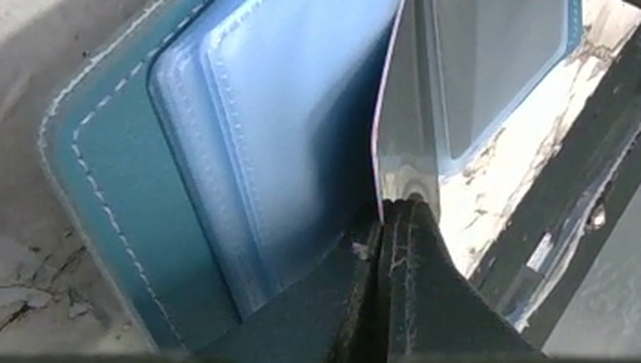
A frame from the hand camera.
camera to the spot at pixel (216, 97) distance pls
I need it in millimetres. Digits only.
111
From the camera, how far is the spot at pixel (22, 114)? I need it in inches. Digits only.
4
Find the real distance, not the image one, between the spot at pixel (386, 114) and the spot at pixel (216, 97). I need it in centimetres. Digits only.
4
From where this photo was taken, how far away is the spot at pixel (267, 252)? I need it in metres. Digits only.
0.13
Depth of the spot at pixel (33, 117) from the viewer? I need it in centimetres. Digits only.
11
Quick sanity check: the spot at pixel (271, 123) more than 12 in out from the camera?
nope
